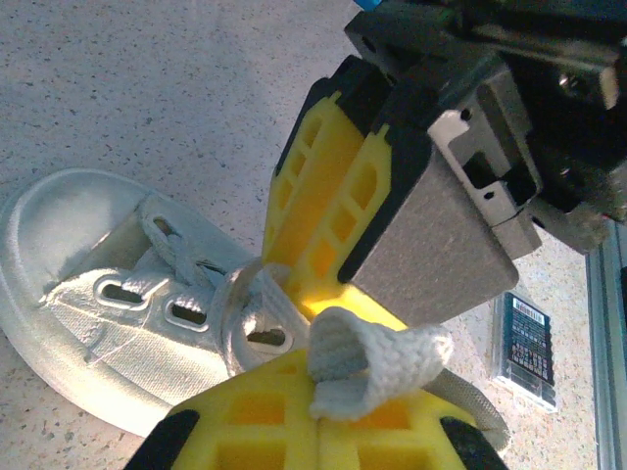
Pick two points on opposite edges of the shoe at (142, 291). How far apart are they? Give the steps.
True size ≈ 9.8 cm
Endpoints: (70, 400), (196, 213)
Apparent size = √((196 − 70)² + (400 − 213)²) = 225 px
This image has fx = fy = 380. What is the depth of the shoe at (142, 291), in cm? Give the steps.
Depth = focal length × true size ÷ apparent size = 380 × 9.8 ÷ 225 = 16.6 cm
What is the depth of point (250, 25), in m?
0.391
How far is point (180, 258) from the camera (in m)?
0.166
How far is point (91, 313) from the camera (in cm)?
15.4
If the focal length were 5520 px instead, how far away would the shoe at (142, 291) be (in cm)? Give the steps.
Depth = focal length × true size ÷ apparent size = 5520 × 9.8 ÷ 225 = 240.4 cm
